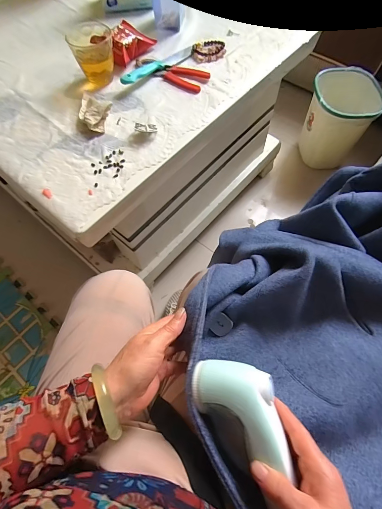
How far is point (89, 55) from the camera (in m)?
0.532
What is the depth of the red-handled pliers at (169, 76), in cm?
59.1
